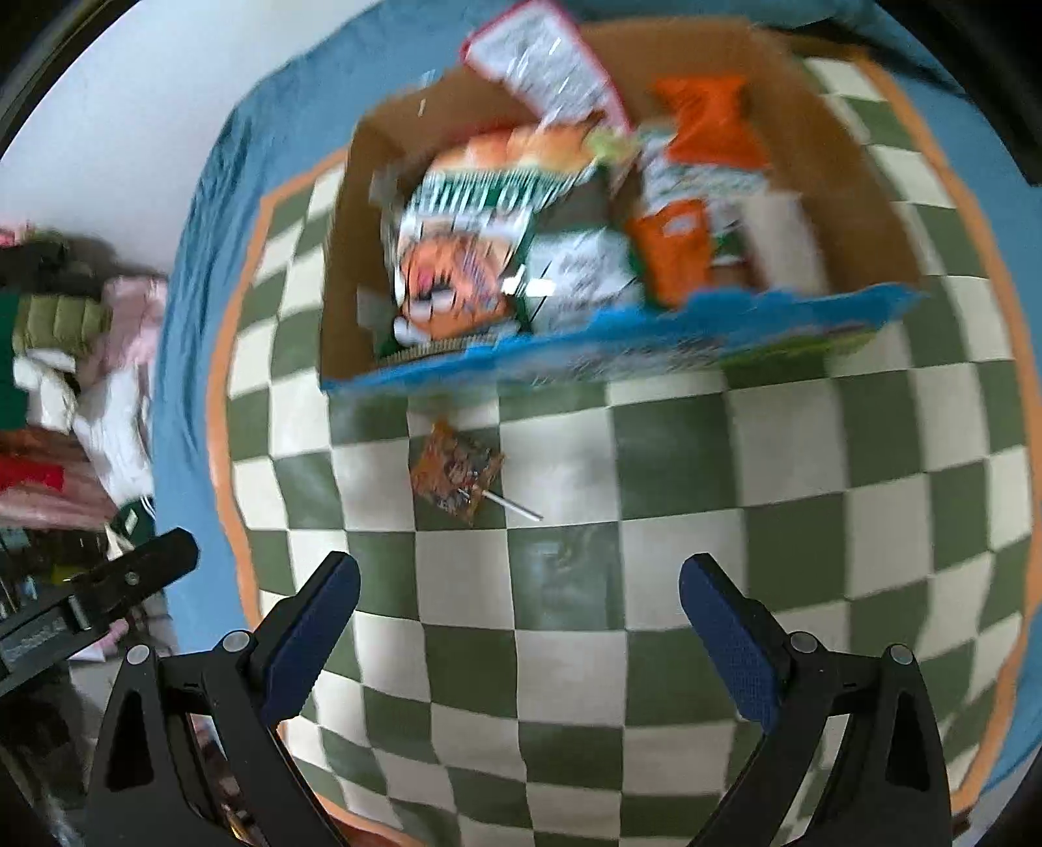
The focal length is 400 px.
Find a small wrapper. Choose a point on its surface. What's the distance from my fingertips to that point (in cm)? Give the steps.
Where the fingertips would meet: pixel (521, 554), depth ≈ 12.9 cm
Small wrapper: pixel (456, 479), depth ≈ 29.5 cm
Ahead = object depth - fingertip depth = 29.5 - 12.9 = 16.6 cm
Right of the fingertips ≈ -4.7 cm
Down from the fingertips ≈ -0.9 cm
Distance = √(ahead² + right² + down²) = √(16.6² + (-4.7)² + (-0.9)²) = 17.3 cm
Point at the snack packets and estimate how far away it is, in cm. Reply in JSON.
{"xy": [521, 215], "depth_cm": 21.5}
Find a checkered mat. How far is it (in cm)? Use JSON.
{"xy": [652, 522], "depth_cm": 24.4}
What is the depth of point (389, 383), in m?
0.213
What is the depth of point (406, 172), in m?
0.305
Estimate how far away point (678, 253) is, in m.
0.220
